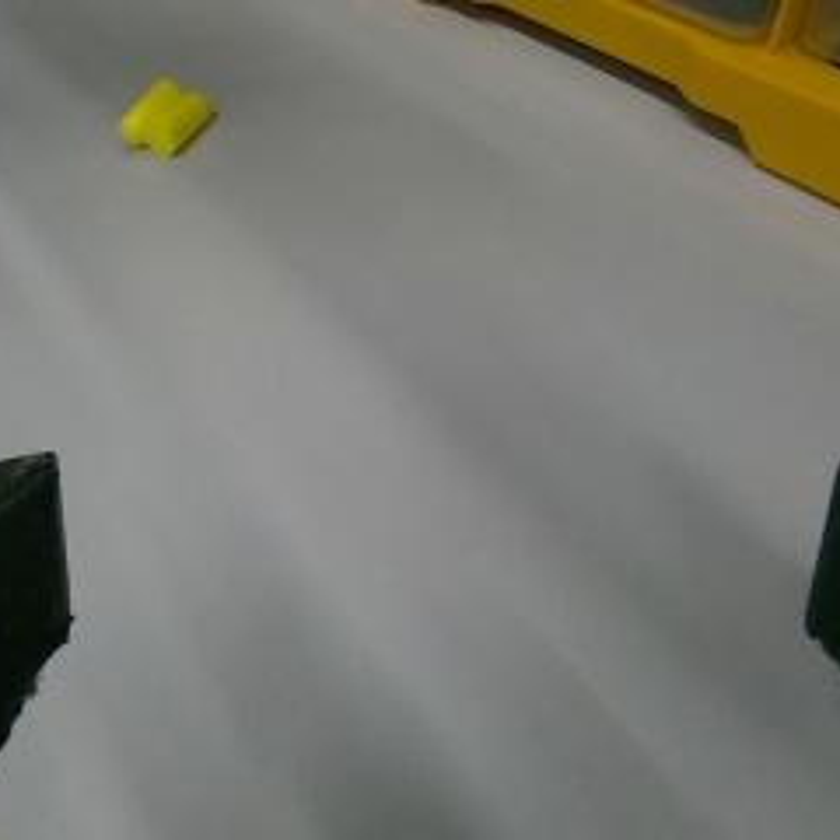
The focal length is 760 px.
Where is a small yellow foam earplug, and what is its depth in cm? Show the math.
Pixel: (166, 117)
Edges: (137, 146), (191, 91)
Apparent size = √((191 − 137)² + (146 − 91)²) = 77 px
Physical size ≈ 2.5 cm
Distance = focal length × physical size / apparent size = 760 × 2.5 / 77 = 24.7 cm
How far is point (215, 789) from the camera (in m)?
0.129
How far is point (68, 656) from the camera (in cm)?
14.7
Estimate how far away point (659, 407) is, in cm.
16.3
